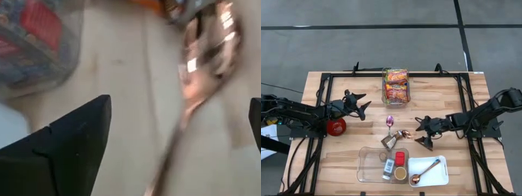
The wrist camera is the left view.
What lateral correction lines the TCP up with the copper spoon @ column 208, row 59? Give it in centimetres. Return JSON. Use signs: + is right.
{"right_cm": 2.0}
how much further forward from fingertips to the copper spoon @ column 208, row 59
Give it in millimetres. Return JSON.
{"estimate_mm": 50}
